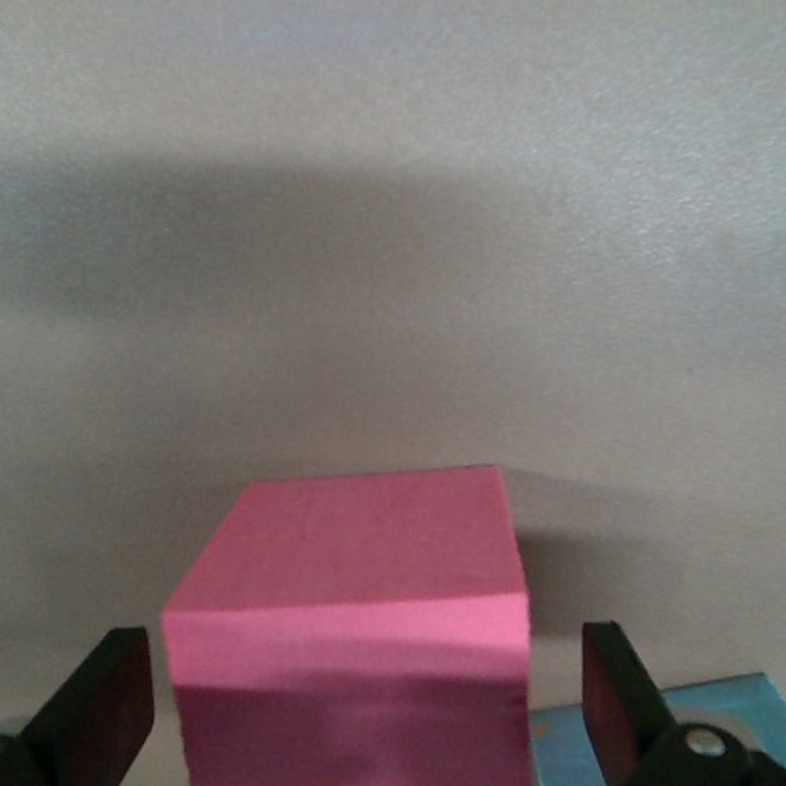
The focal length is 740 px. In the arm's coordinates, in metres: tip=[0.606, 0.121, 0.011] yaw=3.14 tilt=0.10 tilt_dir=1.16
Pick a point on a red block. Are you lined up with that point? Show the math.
Red block: pixel (346, 612)
Going straight down, the gripper lands at: (368, 634)
Offset right in the picture ≈ 0.001 m
Offset up in the picture ≈ 0.029 m
Picture right, in the arm's axes = (cos(yaw), sin(yaw)) = (cos(3.14), sin(3.14)) = (-1.000, 0.002)
Picture up, in the arm's axes = (-sin(yaw), cos(yaw)) = (-0.002, -1.000)
Move = offset right × picture right + offset up × picture up = 0.001 × (-1.000, 0.002) + 0.029 × (-0.002, -1.000) = (-0.001, -0.029) m
Target = tip + move = (0.606, 0.121) + (-0.001, -0.029) = (0.605, 0.092) m
Distance to move = √((-0.001)² + (-0.029)²) = 0.029 m
Lined up (within 0.02 m)? 0.029 ≥ 0.02, so no
